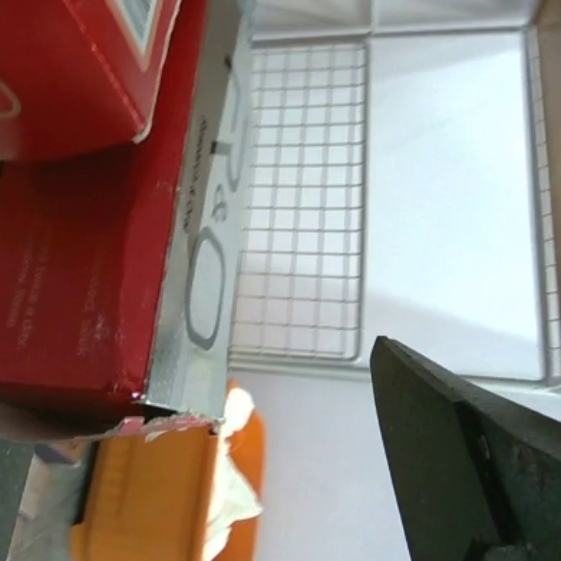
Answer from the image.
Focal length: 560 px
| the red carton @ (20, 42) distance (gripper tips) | 9.6 centimetres |
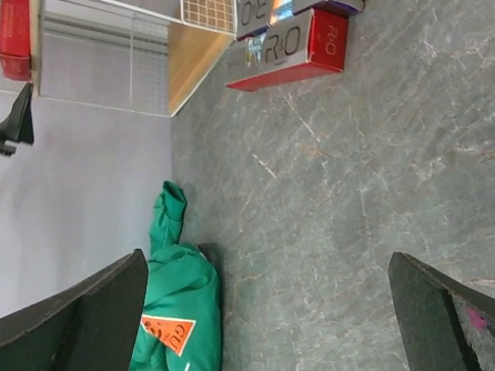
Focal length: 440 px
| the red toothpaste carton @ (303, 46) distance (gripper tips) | 28.3 centimetres |
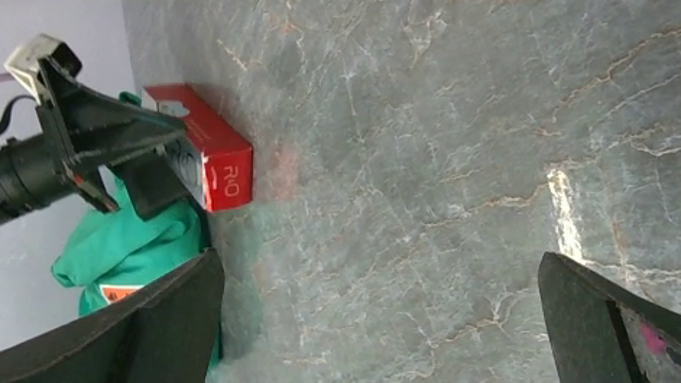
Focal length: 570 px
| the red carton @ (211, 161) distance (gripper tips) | 30.1 centimetres |
